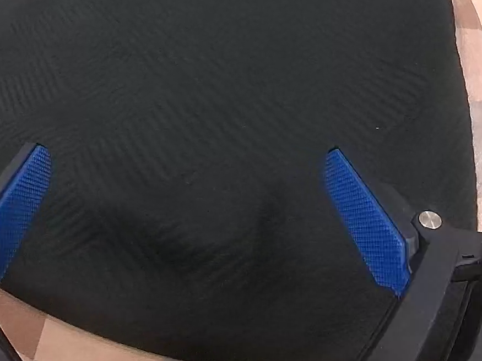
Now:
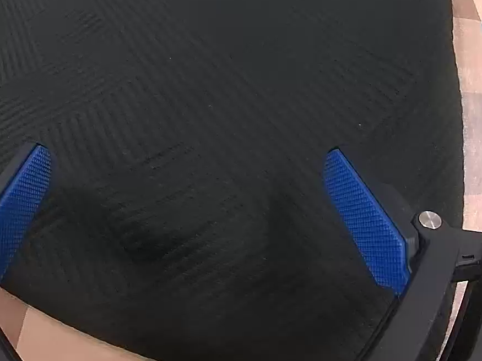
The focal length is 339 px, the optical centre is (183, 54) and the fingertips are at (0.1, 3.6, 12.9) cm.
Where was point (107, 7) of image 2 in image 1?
[114, 28]
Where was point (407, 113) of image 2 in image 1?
[411, 122]
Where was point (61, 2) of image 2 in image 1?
[70, 22]
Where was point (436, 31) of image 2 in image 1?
[438, 41]
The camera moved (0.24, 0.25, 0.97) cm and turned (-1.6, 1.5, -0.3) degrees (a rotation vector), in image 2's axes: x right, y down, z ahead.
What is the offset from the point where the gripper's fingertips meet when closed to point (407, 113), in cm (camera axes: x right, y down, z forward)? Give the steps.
In image 1: (411, 122)
Lens distortion: too large to triangulate
Depth ≈ 14.2 cm
Right of the camera ≈ 11.3 cm
Down from the camera ≈ 3.0 cm
From the fingertips = (right, down, depth) - fingertips = (11.3, 3.0, 14.2) - (0.1, 3.6, 12.9) = (11.2, -0.6, 1.3) cm
Is that point where the fingertips would close? no
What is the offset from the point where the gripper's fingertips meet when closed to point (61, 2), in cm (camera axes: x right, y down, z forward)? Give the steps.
In image 1: (70, 22)
Lens distortion: small
Corrected for the turn = (70, 22) rotated by (1.6, -1.5, 0.3) degrees = (60, 11)
Parallax in y = 11 - 2 = 9 px, too small to triangulate
Depth ≈ 23.2 cm
Right of the camera ≈ -8.8 cm
Down from the camera ≈ -3.8 cm
From the fingertips = (right, down, depth) - fingertips = (-8.8, -3.8, 23.2) - (0.1, 3.6, 12.9) = (-8.9, -7.4, 10.3) cm
Is that point where the fingertips would close? no
